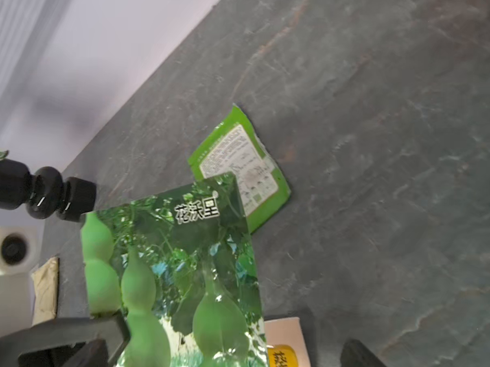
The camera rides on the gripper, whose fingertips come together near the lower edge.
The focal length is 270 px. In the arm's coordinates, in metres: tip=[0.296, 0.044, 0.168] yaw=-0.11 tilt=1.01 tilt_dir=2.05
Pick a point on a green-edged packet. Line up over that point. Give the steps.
Green-edged packet: pixel (245, 168)
Going straight down, the gripper lands at: (362, 328)
Offset right in the picture: about -0.103 m
Offset up in the picture: about 0.156 m
Picture right, in the arm's axes = (cos(yaw), sin(yaw)) = (cos(-0.11), sin(-0.11)) = (0.994, -0.110)
Picture up, in the arm's axes = (-sin(yaw), cos(yaw)) = (0.110, 0.994)
Move = offset right * picture right + offset up * picture up = -0.103 * (0.994, -0.110) + 0.156 * (0.110, 0.994) = (-0.085, 0.166) m
New position = tip + move = (0.296, 0.044) + (-0.085, 0.166) = (0.211, 0.210) m
Length of the move = sqrt((-0.085)^2 + 0.166^2) = 0.186 m
Already lined up (within 0.02 m)? 0.186 >= 0.02, so no
